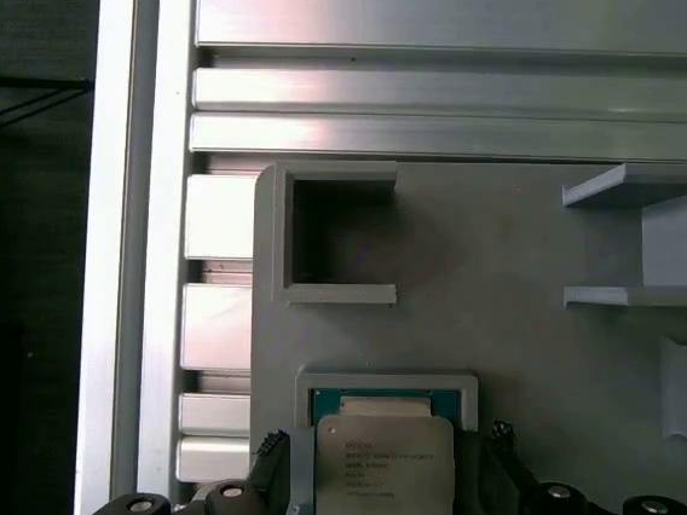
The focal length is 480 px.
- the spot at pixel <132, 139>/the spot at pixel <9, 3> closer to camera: The spot at pixel <132, 139>
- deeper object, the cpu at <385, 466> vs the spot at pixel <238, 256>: The spot at pixel <238, 256>
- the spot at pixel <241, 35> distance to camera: 7 inches
